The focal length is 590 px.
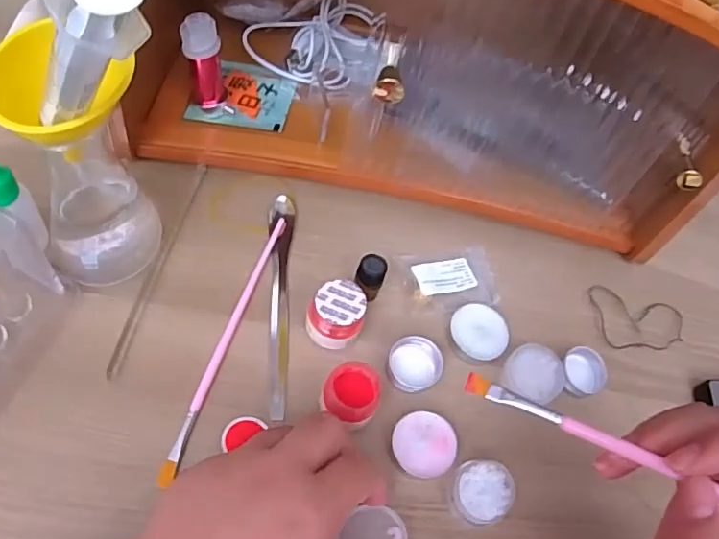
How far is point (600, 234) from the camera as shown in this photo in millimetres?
373

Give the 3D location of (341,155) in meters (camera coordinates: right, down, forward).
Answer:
(-0.011, -0.073, 0.375)

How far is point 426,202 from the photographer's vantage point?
37.7 centimetres

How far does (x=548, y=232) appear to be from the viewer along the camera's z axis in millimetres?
372

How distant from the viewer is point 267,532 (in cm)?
19.7

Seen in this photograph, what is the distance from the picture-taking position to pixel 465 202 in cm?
37.4

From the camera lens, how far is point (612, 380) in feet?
1.087

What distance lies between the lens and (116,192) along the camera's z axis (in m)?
0.309

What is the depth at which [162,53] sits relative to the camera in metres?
0.371

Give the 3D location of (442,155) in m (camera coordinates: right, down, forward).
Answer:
(0.056, -0.078, 0.394)

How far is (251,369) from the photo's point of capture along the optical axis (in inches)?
11.84

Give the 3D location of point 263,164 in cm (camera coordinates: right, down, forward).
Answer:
(-5.9, -6.7, 36.9)
